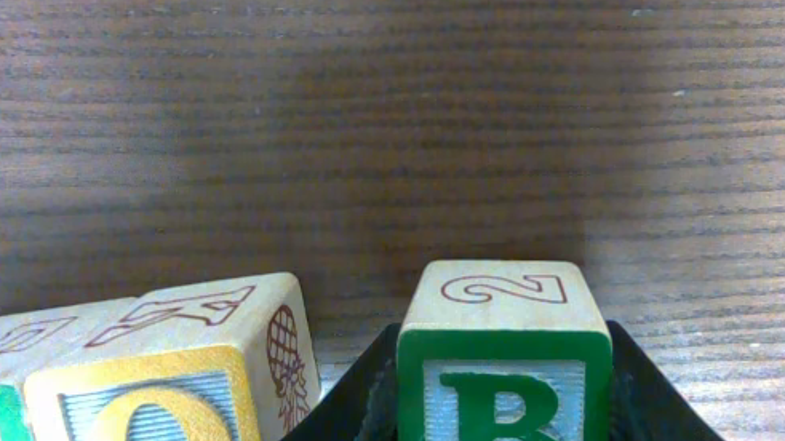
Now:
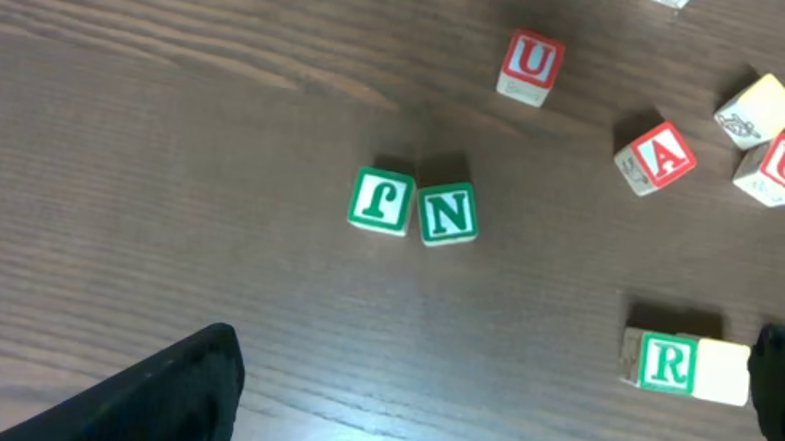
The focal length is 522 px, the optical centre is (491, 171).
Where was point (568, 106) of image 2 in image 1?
out of view
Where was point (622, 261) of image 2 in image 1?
out of view
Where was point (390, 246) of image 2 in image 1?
out of view
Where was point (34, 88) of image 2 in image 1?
out of view
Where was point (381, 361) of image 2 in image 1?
out of view
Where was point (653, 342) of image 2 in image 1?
out of view
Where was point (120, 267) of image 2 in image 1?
out of view
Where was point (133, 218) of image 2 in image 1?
out of view
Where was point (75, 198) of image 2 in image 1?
out of view
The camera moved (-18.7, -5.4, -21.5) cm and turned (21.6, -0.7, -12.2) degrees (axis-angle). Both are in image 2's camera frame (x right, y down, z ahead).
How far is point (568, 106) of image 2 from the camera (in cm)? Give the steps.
Same point in image 1: out of view, so can't triangulate
Depth by eye ~ 32.5 cm
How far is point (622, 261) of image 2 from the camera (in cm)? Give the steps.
Same point in image 1: out of view, so can't triangulate
Depth by eye ~ 30.8 cm
